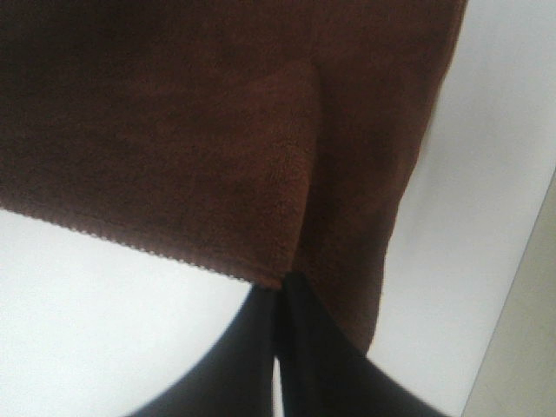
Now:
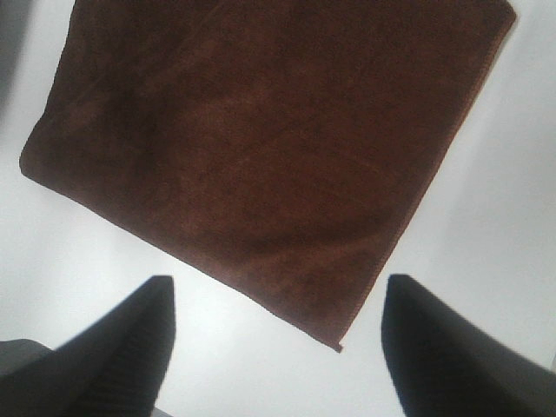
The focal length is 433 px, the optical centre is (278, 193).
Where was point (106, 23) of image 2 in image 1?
out of view
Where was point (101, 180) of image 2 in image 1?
out of view
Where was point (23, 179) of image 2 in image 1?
out of view
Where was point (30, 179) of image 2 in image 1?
out of view
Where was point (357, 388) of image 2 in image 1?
out of view
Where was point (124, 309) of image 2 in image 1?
on the gripper
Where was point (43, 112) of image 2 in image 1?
out of view
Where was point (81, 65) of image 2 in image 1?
out of view
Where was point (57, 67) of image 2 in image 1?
out of view
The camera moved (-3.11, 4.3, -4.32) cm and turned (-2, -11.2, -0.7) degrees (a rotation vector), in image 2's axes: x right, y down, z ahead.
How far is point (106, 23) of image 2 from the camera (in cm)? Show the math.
Match in image 1: out of view, so can't triangulate
Depth ≈ 38.0 cm
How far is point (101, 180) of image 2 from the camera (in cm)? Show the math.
Match in image 1: out of view, so can't triangulate
Depth ≈ 39.8 cm
